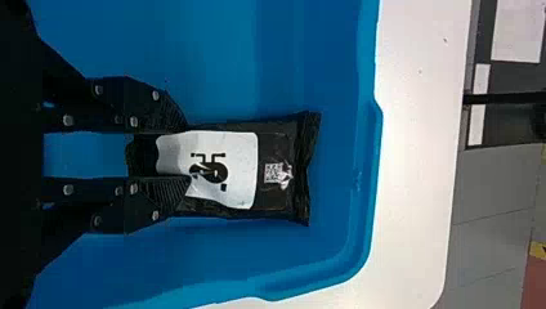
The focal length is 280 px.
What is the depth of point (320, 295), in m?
0.273
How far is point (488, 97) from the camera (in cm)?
123.5
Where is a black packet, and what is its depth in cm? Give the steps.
Pixel: (244, 159)
Edge pixels: (126, 156), (307, 168)
Size in the image = sqrt((307 - 126)**2 + (168 - 156)**2) = 181 px
Physical size ~ 12.6 cm
Distance from the camera = focal length * physical size / size in the image = 280 * 12.6 / 181 = 19.5 cm
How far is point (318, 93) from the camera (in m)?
0.213
